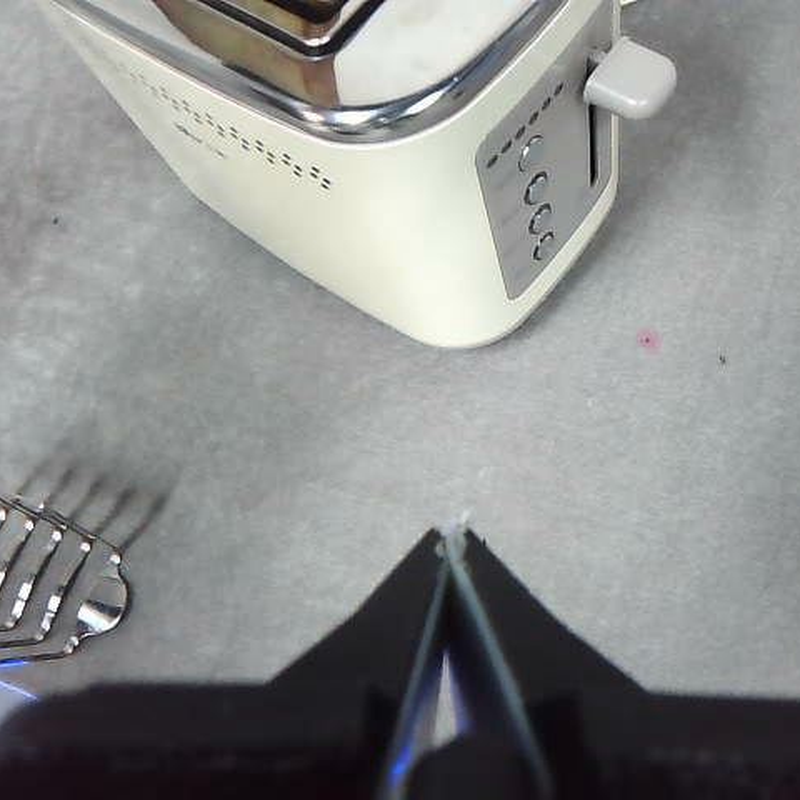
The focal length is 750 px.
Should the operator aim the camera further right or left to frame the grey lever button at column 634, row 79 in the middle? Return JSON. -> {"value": "right"}
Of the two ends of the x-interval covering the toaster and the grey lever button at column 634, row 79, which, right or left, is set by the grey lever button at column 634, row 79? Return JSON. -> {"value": "right"}
